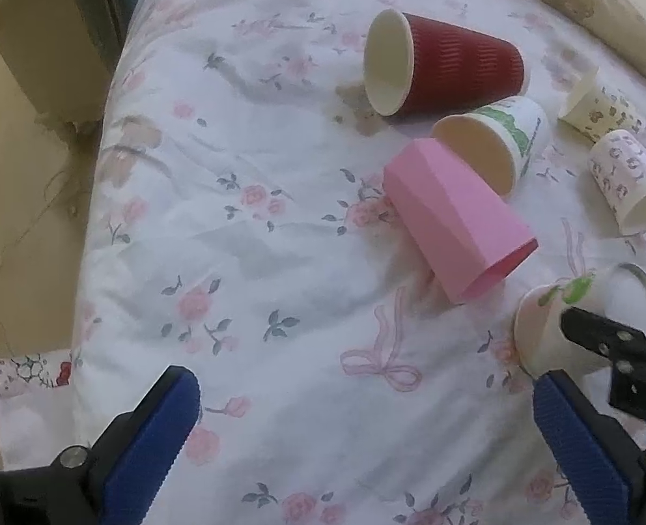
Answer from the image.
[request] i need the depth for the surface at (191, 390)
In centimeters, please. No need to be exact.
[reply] 11 cm
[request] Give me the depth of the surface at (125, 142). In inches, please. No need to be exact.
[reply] 11 in
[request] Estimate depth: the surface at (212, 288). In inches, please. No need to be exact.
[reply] 9 in
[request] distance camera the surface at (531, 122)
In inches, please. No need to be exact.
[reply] 10 in
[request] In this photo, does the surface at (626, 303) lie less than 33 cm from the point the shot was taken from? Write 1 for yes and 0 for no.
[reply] 1
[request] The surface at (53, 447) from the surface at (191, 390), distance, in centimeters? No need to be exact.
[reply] 57 cm
